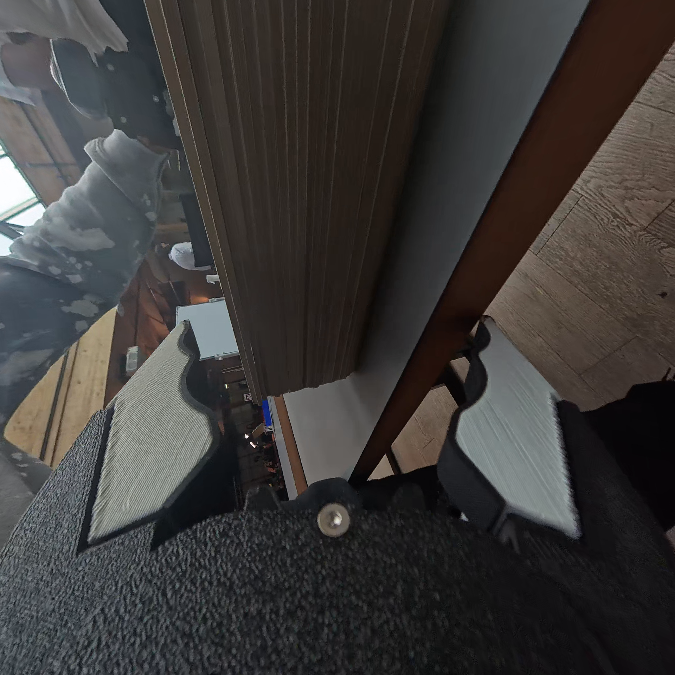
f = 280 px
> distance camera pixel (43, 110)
477.3 cm
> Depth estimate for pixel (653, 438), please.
33.2 cm
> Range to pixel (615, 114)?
7.1 cm
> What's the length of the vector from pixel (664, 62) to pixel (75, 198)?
98.9 cm
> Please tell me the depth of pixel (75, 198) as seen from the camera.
37.6 cm
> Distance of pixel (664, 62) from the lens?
50.5 cm
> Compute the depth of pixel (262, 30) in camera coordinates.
7.2 cm
